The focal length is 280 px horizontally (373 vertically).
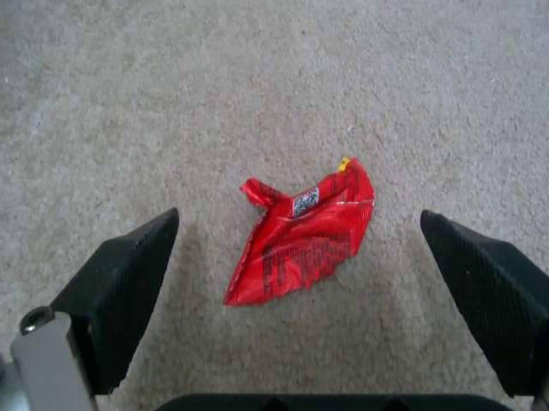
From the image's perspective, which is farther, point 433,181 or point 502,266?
point 433,181

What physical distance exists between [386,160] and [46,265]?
18.1cm

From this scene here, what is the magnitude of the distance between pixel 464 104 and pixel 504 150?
34 mm

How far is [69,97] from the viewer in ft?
0.541

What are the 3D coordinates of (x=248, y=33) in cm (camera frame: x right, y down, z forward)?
(-1.8, -9.2, 19.9)

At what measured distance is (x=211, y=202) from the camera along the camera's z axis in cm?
14.6

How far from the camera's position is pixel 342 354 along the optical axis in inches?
4.85

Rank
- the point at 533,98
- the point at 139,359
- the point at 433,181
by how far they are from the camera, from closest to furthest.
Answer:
the point at 139,359
the point at 433,181
the point at 533,98

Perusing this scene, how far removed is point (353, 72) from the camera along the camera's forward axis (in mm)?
192

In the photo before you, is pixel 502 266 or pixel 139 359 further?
pixel 139 359

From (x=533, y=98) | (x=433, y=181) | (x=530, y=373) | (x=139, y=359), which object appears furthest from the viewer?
(x=533, y=98)

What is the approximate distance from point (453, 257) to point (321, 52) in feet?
0.460

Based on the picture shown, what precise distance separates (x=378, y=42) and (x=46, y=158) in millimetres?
222

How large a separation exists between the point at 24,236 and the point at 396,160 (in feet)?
0.649

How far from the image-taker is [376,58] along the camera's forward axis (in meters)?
0.200

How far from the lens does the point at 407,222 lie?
0.151 metres

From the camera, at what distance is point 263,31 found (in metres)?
0.201

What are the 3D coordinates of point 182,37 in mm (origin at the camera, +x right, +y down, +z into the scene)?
(-64, -87, 192)

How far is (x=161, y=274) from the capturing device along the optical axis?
0.105 meters

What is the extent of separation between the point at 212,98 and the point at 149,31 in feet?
0.214

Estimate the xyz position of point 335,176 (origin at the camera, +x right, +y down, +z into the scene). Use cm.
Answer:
(3.1, -1.1, 14.0)

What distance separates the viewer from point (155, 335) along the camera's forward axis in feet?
0.393

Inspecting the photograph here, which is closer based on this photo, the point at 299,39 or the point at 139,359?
the point at 139,359
